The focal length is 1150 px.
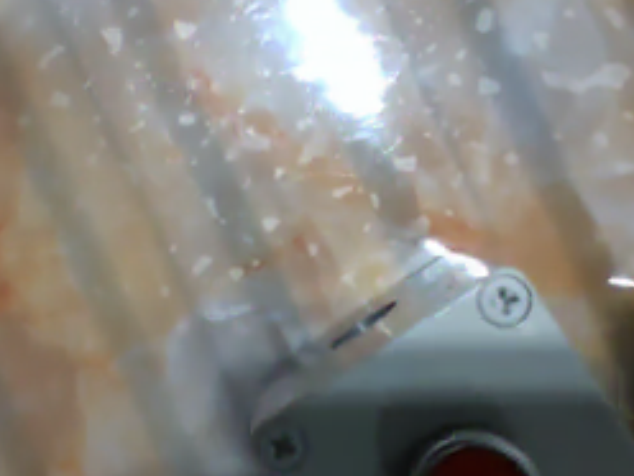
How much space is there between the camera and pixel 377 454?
0.863 feet

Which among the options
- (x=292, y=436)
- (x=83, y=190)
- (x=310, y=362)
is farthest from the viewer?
(x=83, y=190)

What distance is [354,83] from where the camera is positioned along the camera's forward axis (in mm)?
344

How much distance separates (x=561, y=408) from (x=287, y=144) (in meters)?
0.122

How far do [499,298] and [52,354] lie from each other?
0.148 meters

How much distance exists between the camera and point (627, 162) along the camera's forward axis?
0.347 m

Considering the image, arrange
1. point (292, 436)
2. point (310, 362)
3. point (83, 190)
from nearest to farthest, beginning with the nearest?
point (292, 436) → point (310, 362) → point (83, 190)

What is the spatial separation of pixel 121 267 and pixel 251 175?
1.89 inches

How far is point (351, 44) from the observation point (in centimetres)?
34.3

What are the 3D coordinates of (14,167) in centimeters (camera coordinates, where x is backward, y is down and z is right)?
(-34.2, -2.1, -9.1)

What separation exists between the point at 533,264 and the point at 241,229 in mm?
87

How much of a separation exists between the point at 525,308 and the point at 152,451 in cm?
13.7

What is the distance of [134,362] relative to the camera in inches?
13.62

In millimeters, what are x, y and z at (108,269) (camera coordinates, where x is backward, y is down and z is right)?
(-344, 10, -63)

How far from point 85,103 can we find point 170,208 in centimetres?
4.0

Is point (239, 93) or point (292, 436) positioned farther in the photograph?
point (239, 93)

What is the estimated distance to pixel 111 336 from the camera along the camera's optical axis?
1.133ft

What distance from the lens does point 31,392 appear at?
345mm

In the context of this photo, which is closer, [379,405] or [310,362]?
[379,405]

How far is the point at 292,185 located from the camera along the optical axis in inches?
13.57

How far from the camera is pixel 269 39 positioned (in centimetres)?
34.3

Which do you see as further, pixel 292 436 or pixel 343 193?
pixel 343 193

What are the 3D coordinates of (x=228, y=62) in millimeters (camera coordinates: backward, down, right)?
(-343, -52, -26)
